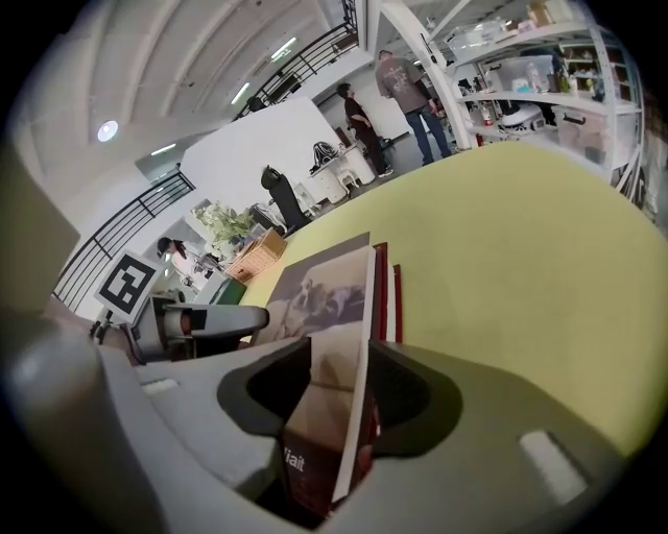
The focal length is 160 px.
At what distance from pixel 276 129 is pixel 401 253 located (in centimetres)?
375.5

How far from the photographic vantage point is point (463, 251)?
7.24 inches

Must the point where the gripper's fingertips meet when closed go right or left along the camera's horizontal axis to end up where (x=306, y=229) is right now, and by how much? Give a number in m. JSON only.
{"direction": "left", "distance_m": 0.117}

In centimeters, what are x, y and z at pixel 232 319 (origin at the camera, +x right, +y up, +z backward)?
(-9.6, -5.2, -12.4)

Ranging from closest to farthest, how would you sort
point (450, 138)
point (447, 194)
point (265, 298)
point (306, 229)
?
point (447, 194), point (265, 298), point (306, 229), point (450, 138)

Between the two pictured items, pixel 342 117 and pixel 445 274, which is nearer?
pixel 445 274

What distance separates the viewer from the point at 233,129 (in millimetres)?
2461

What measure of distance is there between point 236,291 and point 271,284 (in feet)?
0.681

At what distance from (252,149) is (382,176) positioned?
9.417ft

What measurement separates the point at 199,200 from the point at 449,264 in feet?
18.624

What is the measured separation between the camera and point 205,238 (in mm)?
3650

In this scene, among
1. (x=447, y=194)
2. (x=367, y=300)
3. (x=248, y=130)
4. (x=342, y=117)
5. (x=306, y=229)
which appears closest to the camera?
(x=367, y=300)

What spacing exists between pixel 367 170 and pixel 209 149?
12.641 ft

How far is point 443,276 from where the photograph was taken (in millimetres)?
184

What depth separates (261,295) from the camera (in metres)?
0.474

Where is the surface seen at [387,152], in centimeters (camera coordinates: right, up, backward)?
(142.5, 312.3, -384.0)

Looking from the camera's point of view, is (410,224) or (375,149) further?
(375,149)

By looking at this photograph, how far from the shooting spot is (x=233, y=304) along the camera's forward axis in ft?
1.736

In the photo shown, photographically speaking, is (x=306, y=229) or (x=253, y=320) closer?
(x=253, y=320)

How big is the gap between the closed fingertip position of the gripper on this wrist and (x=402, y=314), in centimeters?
12.0

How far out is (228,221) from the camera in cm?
50.4

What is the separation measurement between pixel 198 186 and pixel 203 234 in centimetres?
141.8

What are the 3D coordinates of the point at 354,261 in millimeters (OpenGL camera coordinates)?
(16, 1, -144)

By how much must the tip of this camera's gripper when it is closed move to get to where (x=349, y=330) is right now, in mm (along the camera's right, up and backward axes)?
(15, 4, -3)

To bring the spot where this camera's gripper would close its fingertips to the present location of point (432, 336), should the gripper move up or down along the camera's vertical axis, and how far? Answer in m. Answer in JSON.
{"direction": "down", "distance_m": 0.027}

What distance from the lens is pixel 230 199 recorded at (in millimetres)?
3650

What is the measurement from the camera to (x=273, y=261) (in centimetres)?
58.2
